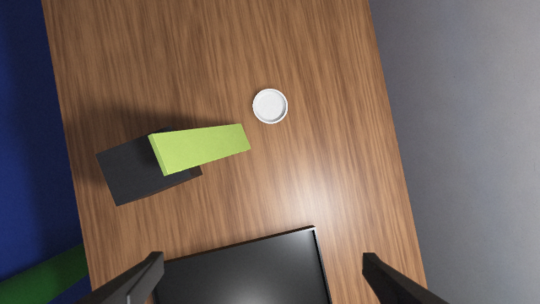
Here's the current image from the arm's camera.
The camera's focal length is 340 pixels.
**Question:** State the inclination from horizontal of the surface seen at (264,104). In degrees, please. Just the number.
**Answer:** 0

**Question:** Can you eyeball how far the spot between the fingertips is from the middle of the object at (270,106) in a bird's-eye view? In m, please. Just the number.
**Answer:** 0.16

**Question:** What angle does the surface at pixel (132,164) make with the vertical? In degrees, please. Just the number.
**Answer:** 90

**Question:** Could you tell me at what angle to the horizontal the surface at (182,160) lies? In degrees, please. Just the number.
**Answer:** 63

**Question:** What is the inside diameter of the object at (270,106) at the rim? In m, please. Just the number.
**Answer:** 0.06

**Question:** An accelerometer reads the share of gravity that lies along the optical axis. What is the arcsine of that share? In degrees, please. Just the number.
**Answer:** 83

